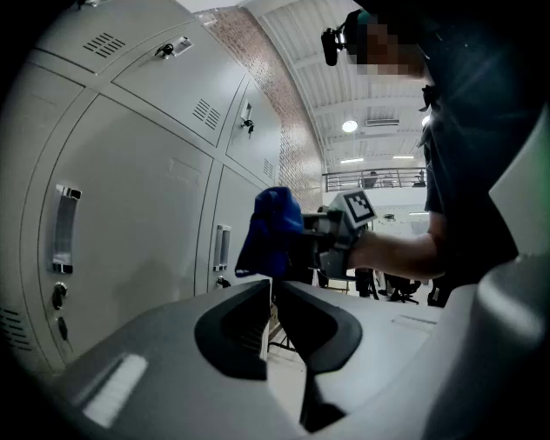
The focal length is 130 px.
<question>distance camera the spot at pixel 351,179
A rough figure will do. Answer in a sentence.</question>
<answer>The z-distance from the camera to the spot at pixel 351,179 is 177in.</answer>
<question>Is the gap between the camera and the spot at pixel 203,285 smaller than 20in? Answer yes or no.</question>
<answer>Yes</answer>
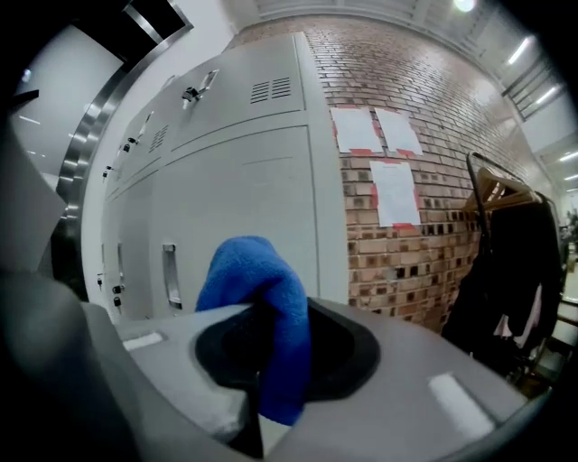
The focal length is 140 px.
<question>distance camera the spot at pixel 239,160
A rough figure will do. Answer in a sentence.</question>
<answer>The z-distance from the camera to the spot at pixel 239,160 is 6in.</answer>
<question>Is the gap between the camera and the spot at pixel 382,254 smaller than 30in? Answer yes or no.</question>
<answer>Yes</answer>
